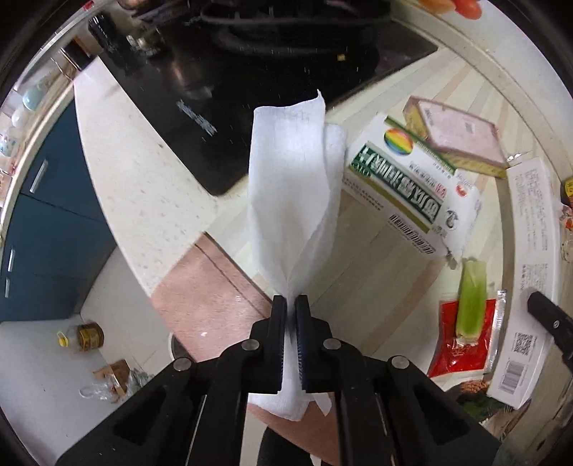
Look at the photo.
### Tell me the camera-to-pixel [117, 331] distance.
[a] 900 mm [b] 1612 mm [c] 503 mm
a

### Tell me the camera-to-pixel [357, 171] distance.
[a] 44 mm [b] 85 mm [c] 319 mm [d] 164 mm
d

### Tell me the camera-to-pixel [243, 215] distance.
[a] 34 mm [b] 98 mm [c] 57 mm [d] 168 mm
d

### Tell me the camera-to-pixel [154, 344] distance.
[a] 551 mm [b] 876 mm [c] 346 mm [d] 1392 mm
b

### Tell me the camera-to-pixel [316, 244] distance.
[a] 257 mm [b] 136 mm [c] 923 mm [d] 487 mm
b

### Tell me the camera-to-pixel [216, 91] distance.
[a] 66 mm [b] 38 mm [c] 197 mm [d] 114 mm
c

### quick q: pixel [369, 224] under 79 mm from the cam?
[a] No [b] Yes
a

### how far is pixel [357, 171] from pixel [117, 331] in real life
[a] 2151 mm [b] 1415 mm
b

